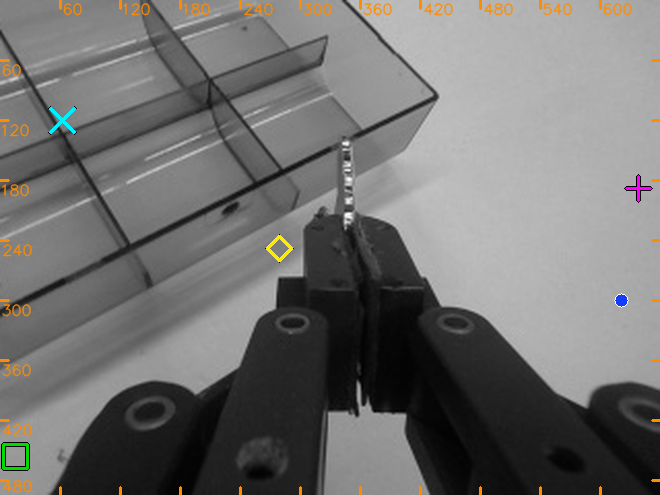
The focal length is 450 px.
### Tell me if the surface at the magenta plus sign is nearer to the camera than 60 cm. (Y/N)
Y

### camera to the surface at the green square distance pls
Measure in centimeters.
It's 12.6 cm away.

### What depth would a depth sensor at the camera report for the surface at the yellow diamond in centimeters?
It's about 17.6 cm away.

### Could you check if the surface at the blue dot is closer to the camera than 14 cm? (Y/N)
N

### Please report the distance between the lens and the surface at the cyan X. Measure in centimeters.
The camera is 17.6 cm from the surface at the cyan X.

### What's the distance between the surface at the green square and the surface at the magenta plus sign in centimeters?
28.9 cm

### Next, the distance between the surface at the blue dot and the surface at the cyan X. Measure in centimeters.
25.0 cm or so.

